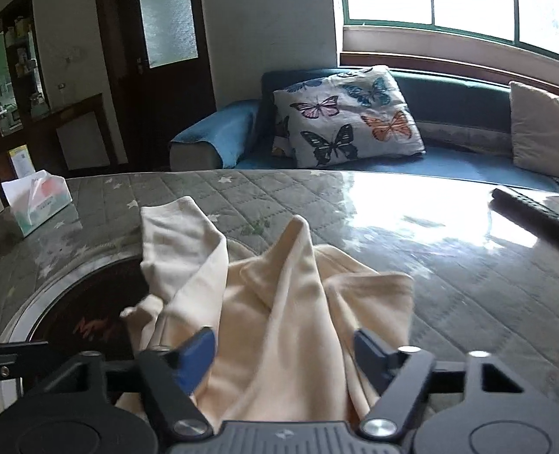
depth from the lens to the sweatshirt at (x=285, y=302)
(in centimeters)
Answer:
22cm
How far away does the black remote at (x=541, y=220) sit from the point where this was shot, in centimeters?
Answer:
31cm
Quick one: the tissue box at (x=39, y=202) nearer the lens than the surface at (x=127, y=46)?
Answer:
Yes
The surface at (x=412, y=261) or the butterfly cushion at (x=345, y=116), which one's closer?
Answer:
The surface at (x=412, y=261)
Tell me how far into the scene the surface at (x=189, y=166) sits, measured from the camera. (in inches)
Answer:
50in
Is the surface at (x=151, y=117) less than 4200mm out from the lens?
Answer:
Yes
